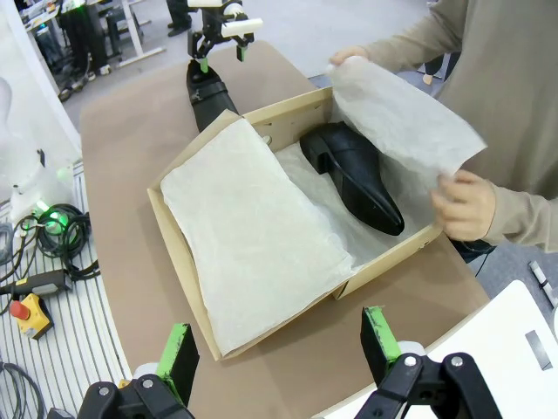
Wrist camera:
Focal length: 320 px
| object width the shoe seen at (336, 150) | 8.7 cm |
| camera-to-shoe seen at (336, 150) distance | 52.9 cm |
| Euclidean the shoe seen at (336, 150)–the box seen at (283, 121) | 12.4 cm |
